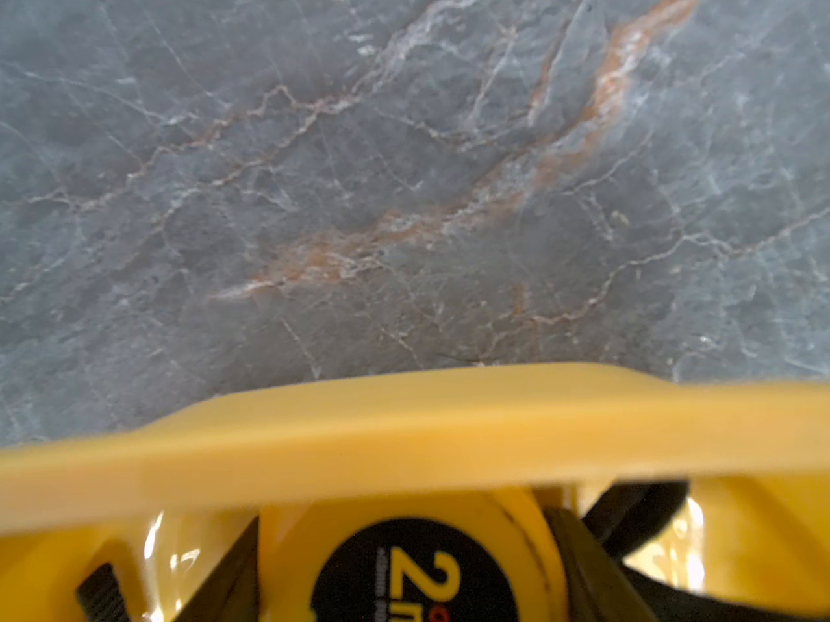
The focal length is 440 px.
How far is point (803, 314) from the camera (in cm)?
9.5
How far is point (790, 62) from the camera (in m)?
0.091
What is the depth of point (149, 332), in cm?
9.9
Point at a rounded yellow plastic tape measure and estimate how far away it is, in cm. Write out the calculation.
Pixel: (414, 592)
Opposite edges: (261, 593), (565, 593)
Span in pixels = 565 - 261 = 304 px
Physical span ≈ 5.0 cm
Distance = focal length × physical span / span in pixels = 440 × 5.0 / 304 = 7.2 cm
